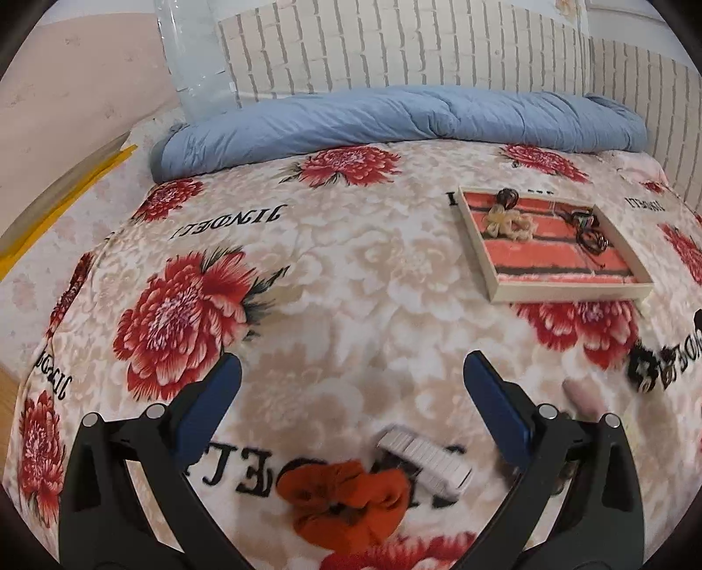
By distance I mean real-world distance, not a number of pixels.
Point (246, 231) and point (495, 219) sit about forty-two centimetres from each other.
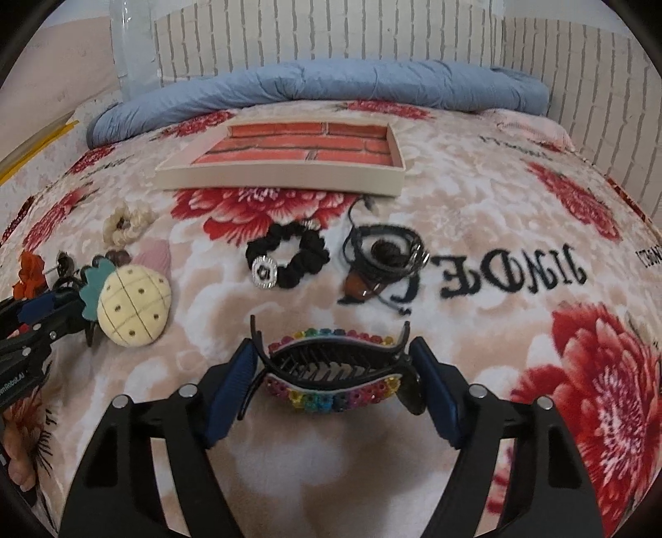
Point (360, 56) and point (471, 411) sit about one hundred thirty-six centimetres from each other.
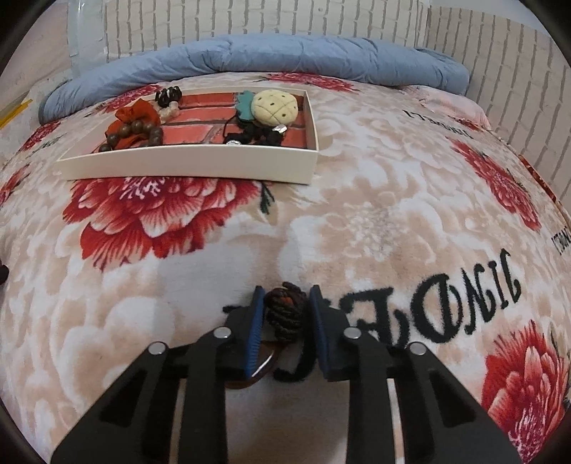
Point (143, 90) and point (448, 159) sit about eighty-two centimetres from each other.
